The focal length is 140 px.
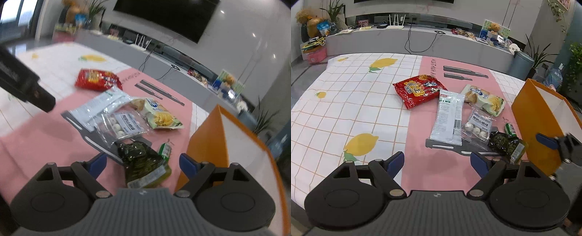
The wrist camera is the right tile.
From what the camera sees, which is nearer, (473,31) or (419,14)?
(419,14)

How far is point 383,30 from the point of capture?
3.779 feet

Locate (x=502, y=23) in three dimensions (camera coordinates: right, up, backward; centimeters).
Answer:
(84.3, 127.6, -126.4)

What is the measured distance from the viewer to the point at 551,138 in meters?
0.175

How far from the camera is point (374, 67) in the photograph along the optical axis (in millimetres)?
401

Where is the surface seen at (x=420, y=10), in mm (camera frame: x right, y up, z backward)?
(-199, 1316, -1193)

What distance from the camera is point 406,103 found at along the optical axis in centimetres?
29.3

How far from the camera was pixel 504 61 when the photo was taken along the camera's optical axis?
1.443m

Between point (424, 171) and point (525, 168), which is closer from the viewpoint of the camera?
point (525, 168)

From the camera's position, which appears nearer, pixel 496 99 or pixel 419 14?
pixel 496 99

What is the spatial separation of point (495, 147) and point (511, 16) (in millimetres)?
1886

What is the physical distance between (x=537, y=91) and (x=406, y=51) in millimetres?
1459

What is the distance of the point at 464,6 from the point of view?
114.4 centimetres

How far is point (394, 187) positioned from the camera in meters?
0.063

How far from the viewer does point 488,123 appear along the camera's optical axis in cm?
29.0

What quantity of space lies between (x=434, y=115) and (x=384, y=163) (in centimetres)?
20.9

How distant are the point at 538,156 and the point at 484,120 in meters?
0.153

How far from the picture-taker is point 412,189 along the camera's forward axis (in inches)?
7.62

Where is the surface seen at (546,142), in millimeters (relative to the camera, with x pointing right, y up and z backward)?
(192, -38, -181)

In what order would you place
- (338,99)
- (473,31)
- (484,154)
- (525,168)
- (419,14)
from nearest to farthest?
(525,168) → (484,154) → (338,99) → (419,14) → (473,31)

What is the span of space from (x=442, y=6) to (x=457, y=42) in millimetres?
521

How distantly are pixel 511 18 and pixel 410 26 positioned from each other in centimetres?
129.7

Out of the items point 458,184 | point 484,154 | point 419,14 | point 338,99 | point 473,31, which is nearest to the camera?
point 458,184
